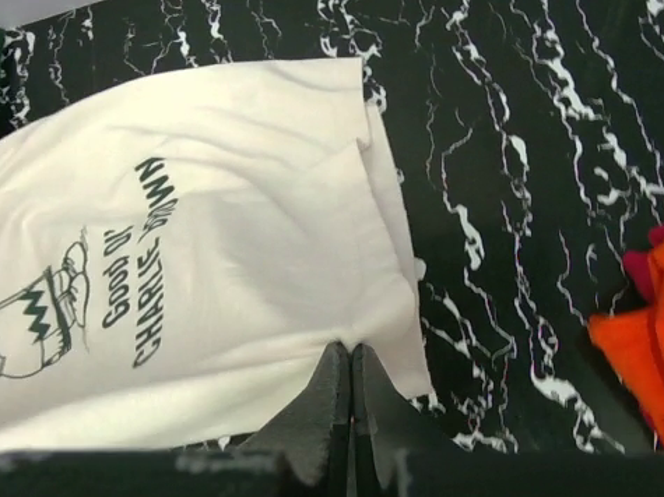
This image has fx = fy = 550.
**Hey, which is nearer the camera, the spot at pixel (x=77, y=126) or the spot at pixel (x=600, y=337)?
[A] the spot at pixel (x=77, y=126)
[B] the spot at pixel (x=600, y=337)**
[B] the spot at pixel (x=600, y=337)

**What depth would a depth sensor at the camera report for the spot at pixel (x=422, y=173)?
[A] 899 mm
[B] 1822 mm
[C] 444 mm
[D] 3693 mm**
[C] 444 mm

**So which is further, the spot at pixel (x=538, y=387) or the spot at pixel (x=185, y=48)?
[A] the spot at pixel (x=538, y=387)
[B] the spot at pixel (x=185, y=48)**
[B] the spot at pixel (x=185, y=48)

**From the camera, how far is the spot at pixel (x=4, y=165)?
[A] 500 mm
[B] 237 mm**
[A] 500 mm

**From the camera's point of view, is the spot at pixel (x=0, y=18) more than 1000 mm away?
[A] Yes
[B] No**
[B] No

**Calculate the distance from the spot at pixel (x=4, y=165) to the spot at pixel (x=77, y=126).
[A] 77 mm
[B] 122 mm**
[A] 77 mm

